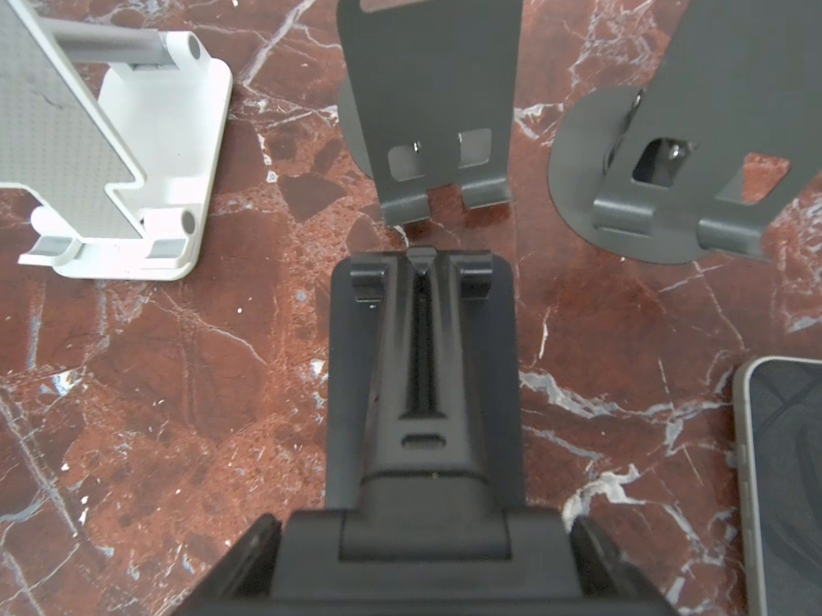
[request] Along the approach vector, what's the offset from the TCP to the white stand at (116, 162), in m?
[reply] 0.083 meters.
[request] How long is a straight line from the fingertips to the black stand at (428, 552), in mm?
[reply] 28 millimeters.
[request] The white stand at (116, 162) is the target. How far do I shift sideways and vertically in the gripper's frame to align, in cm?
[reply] Left 10.3 centimeters, then up 7.0 centimeters.
